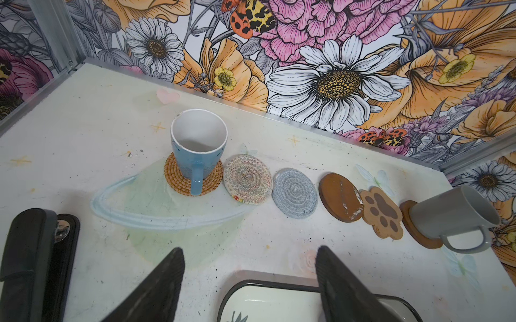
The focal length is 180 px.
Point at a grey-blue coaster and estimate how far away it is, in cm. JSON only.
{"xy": [294, 193], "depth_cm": 38.6}
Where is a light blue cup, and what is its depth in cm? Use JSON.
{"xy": [197, 128], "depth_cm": 30.4}
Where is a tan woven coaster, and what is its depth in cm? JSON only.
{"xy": [180, 183], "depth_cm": 32.5}
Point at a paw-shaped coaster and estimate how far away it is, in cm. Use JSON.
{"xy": [382, 216], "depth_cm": 42.8}
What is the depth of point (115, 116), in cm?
36.5
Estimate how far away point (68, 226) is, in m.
0.24
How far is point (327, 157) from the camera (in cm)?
49.2
